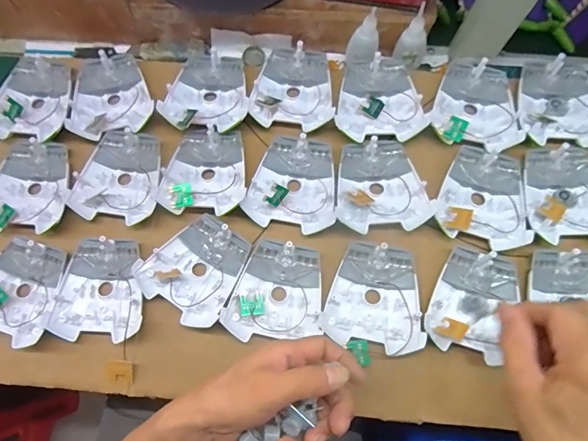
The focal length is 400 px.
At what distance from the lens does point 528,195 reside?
1.508 feet

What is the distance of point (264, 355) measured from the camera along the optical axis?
0.31 meters

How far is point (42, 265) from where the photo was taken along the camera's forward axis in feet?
1.34

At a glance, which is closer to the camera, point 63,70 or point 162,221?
point 162,221

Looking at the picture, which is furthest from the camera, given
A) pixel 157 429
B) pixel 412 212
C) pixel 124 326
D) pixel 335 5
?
pixel 335 5

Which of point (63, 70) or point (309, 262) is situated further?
point (63, 70)

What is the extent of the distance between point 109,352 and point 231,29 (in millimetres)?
401

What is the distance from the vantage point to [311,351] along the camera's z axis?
1.068 ft

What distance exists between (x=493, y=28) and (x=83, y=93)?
467 millimetres

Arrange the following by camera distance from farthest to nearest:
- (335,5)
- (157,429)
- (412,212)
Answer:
(335,5) → (412,212) → (157,429)

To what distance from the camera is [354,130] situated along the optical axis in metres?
0.48

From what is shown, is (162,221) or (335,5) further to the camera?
(335,5)

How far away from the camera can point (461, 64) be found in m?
0.51

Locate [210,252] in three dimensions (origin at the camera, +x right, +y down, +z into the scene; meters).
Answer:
(-0.092, 0.036, 0.428)

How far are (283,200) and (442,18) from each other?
31.8 centimetres

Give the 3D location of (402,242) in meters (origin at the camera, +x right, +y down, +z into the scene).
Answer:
(0.115, 0.026, 0.441)

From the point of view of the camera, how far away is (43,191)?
0.44 metres

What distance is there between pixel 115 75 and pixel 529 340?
51.1 centimetres

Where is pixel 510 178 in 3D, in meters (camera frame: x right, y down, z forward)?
(0.235, -0.043, 0.469)

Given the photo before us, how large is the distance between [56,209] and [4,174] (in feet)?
0.26

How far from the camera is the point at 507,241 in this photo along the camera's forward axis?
43.9cm

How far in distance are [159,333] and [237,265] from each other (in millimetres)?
110

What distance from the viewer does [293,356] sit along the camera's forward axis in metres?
0.32
